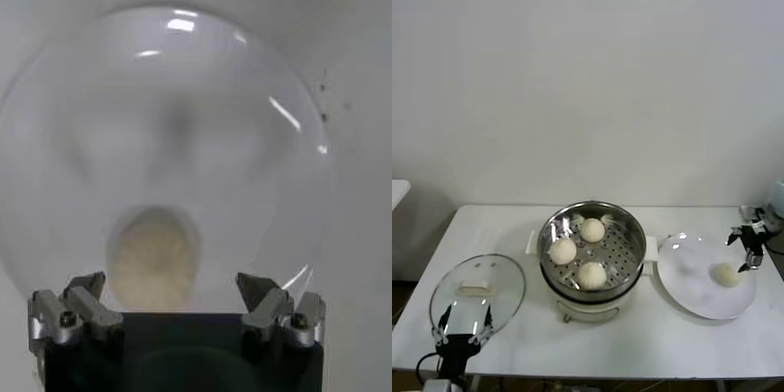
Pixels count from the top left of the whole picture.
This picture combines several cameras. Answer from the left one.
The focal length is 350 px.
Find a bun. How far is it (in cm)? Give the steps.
Position in the image: (151, 256)
Edge pixels: (108, 257), (198, 257)
Size in the image = 198 - 108 = 90 px
Real size ≈ 8.5 cm
Distance from the camera = focal length * real size / size in the image = 350 * 8.5 / 90 = 33.1 cm
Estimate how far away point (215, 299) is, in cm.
33.2
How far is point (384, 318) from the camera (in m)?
0.35
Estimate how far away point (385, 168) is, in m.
0.35
